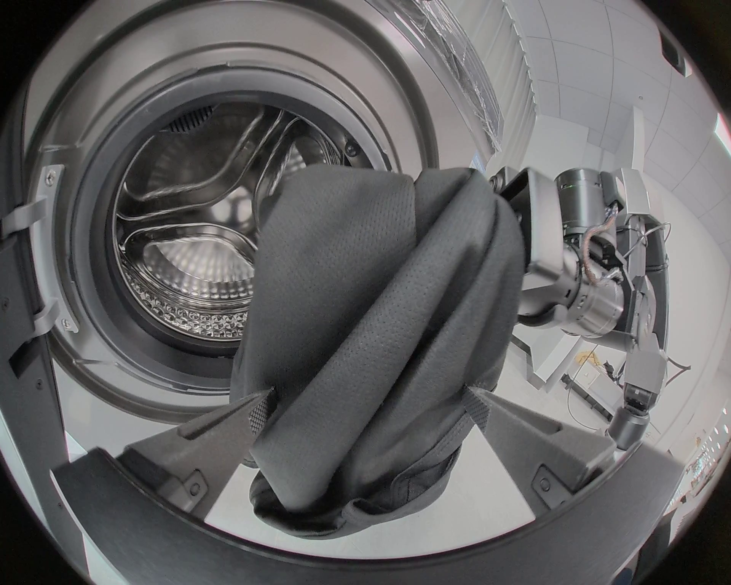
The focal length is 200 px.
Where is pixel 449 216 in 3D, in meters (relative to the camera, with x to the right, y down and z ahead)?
(0.030, -0.027, 0.065)

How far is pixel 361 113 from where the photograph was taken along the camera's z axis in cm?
13.1

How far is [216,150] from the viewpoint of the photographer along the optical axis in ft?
0.866

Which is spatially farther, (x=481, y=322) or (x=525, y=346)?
(x=525, y=346)

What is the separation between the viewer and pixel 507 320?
7.6 centimetres

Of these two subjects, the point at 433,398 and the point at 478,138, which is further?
the point at 478,138

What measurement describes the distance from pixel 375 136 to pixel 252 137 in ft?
1.019

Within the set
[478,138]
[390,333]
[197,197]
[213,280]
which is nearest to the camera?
[390,333]

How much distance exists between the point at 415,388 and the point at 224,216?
0.436 meters

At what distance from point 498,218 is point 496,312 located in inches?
1.53

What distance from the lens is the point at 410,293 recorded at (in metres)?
0.066

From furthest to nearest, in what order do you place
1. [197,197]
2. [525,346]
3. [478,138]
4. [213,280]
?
1. [525,346]
2. [213,280]
3. [197,197]
4. [478,138]

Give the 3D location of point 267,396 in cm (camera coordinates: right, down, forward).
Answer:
(-4.7, 5.1, 8.3)

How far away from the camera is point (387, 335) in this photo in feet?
0.217

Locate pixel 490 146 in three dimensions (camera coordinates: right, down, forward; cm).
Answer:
(20.7, -24.0, 24.4)

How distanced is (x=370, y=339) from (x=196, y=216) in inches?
16.79

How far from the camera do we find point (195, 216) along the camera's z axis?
0.292m

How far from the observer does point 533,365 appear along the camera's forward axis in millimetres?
1319

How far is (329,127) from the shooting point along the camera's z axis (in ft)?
0.459

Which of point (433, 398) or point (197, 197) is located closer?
point (433, 398)

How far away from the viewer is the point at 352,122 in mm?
130

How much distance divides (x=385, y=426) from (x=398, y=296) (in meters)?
0.057

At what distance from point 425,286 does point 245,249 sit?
1.472 feet
